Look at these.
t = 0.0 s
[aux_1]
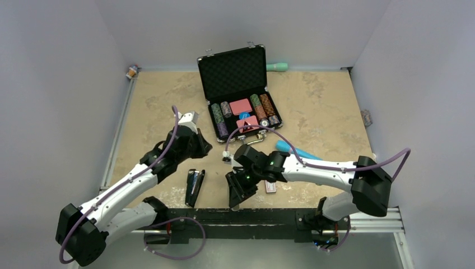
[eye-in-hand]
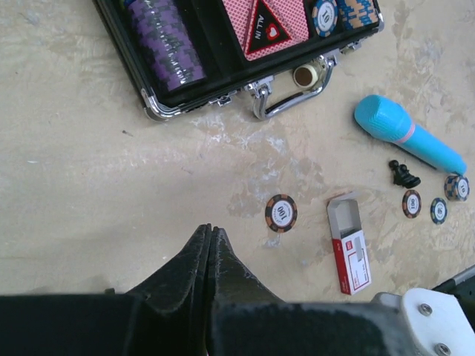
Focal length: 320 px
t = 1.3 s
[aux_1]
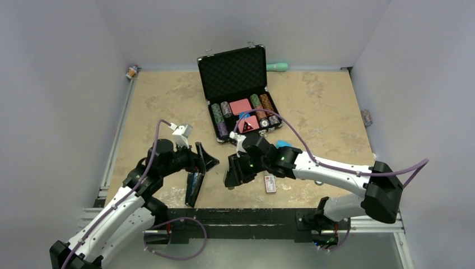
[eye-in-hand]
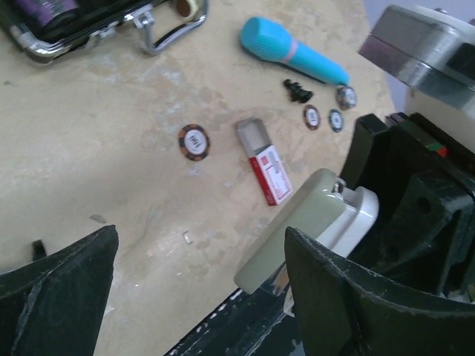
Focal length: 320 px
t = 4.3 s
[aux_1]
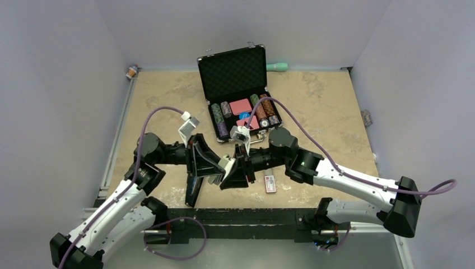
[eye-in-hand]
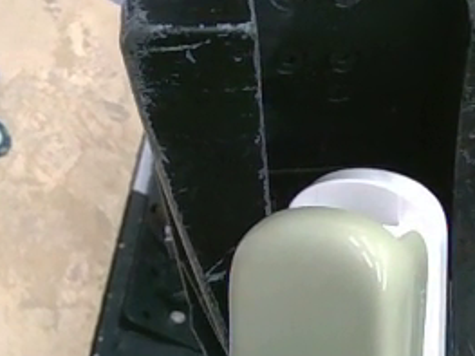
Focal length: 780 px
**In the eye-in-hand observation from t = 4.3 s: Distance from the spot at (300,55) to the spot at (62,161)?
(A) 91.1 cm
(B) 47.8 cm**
B

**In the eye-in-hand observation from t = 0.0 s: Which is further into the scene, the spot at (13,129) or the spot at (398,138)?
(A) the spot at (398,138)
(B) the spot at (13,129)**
A

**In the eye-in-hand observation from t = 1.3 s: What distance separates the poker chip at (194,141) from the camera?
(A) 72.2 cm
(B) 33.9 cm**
B

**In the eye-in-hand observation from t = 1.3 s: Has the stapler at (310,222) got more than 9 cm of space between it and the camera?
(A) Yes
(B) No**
A

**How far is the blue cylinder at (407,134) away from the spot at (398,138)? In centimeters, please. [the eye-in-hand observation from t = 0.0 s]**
1.2 cm

